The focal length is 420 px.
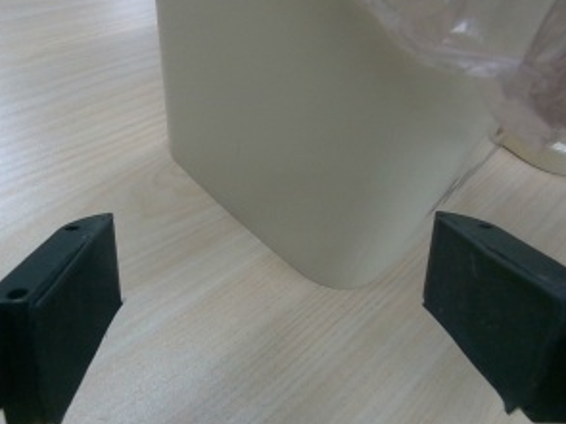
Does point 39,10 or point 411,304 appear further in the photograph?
point 39,10

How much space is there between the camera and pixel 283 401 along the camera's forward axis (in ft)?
0.507

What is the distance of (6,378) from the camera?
62 mm

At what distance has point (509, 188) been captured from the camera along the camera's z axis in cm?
26.3

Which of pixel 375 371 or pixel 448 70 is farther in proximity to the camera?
pixel 375 371

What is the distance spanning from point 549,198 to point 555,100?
6.38 inches

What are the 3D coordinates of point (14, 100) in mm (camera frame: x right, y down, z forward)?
(-166, -69, 240)

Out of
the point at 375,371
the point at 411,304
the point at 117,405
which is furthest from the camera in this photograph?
the point at 411,304

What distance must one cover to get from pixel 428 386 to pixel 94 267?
0.463ft

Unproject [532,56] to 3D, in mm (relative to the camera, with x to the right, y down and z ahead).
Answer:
(57, -36, 101)

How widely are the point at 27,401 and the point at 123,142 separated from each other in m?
0.188

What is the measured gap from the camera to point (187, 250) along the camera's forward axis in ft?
0.627

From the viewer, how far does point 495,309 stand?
0.267 feet

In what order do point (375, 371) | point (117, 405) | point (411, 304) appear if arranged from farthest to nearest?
point (411, 304) > point (375, 371) > point (117, 405)

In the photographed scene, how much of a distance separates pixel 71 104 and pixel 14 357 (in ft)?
0.735

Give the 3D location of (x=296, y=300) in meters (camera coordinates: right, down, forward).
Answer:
(0.005, 0.039, 0.185)

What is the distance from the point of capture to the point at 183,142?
211mm

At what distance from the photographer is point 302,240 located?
0.594 feet

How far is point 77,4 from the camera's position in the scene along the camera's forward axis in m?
0.335

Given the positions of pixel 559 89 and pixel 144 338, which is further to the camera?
pixel 144 338

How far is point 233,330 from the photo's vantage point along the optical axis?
0.169m

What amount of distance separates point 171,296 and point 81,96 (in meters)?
0.158

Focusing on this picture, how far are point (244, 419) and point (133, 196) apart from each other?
11.8cm
